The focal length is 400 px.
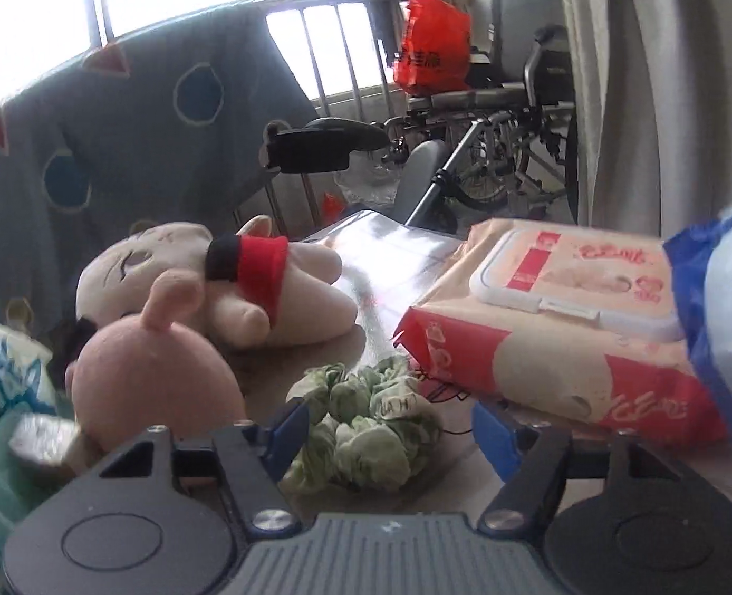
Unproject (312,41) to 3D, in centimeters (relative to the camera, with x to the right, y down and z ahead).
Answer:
(-22.3, -101.0, 131.4)

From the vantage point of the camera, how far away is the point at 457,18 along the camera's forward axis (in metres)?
0.958

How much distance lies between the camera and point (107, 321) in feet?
0.636

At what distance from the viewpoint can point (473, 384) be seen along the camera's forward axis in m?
0.179

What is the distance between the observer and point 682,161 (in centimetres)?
55.2

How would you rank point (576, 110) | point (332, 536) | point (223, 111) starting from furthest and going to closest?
point (223, 111) → point (576, 110) → point (332, 536)

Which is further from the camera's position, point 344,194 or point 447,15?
point 344,194

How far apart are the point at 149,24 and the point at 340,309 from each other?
5.285ft

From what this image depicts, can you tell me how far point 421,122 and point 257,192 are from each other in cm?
65.5

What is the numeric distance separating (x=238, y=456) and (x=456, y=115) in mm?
1128

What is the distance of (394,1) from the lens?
1.336m

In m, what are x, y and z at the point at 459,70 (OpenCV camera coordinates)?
(0.270, -0.684, 1.018)

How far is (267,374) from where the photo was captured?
0.244 meters

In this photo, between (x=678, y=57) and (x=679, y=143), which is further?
(x=679, y=143)

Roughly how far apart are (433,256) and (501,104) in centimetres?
76.4

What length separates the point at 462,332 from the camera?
173 mm

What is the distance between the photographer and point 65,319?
1075mm
